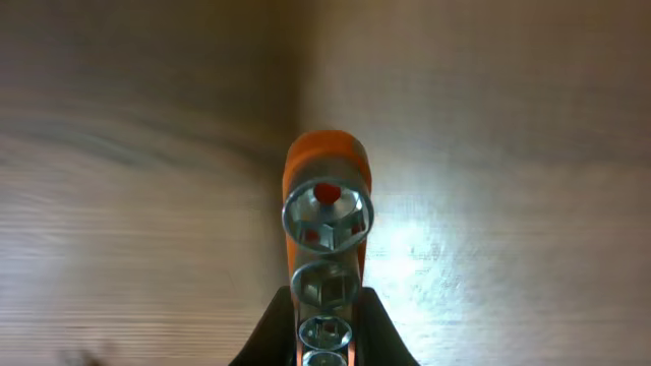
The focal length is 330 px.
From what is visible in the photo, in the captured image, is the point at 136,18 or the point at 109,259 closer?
the point at 136,18

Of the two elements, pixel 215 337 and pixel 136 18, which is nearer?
pixel 136 18

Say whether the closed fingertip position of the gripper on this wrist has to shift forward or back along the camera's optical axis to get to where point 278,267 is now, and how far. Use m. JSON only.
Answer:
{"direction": "forward", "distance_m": 0.038}

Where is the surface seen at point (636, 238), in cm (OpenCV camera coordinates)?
(12.7, 2.3, 13.3)

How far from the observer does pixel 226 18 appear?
0.097 meters

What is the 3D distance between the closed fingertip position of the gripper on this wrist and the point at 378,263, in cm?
4.5

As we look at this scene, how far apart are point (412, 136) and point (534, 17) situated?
50 millimetres

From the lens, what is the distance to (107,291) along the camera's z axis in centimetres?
13.6

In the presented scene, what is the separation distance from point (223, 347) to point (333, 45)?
13.7cm

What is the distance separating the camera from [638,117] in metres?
0.112

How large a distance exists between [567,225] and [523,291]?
0.034 metres

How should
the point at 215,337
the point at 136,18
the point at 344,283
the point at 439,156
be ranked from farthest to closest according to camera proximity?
the point at 215,337 → the point at 439,156 → the point at 136,18 → the point at 344,283

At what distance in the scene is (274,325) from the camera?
68 mm

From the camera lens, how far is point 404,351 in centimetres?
6.0

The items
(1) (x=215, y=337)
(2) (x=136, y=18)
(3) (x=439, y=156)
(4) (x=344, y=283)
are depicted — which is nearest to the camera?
(4) (x=344, y=283)

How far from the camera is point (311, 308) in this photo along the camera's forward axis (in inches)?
2.90

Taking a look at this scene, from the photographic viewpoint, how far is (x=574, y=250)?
0.134 m

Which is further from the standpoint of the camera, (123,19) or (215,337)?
(215,337)

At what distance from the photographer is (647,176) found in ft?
0.399

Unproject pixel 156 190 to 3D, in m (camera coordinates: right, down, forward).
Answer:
(-0.060, 0.003, 0.118)

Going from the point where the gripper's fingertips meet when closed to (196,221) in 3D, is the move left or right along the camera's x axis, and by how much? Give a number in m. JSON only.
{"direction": "left", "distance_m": 0.047}

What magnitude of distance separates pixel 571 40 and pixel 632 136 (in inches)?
1.75

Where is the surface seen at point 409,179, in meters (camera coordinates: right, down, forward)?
(0.031, -0.001, 0.119)

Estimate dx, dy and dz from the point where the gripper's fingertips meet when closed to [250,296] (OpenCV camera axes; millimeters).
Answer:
(-30, 13, 44)

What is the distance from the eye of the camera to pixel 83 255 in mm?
128

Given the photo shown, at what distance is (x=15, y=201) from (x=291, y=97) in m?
0.107

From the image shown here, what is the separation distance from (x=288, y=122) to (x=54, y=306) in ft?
0.421
